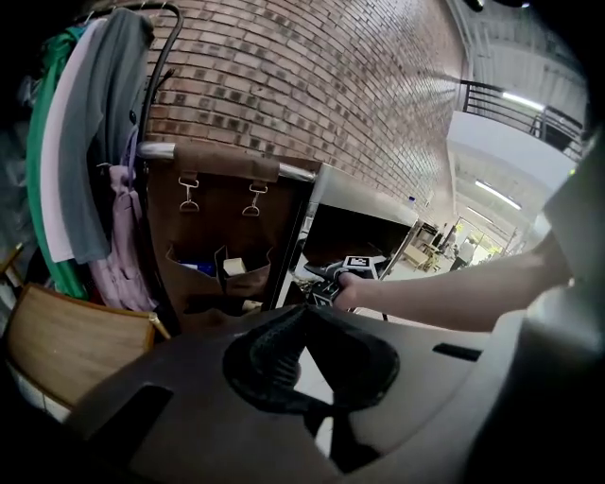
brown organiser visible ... Yes
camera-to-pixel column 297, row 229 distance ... 12.1 inches
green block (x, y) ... No green block in this image
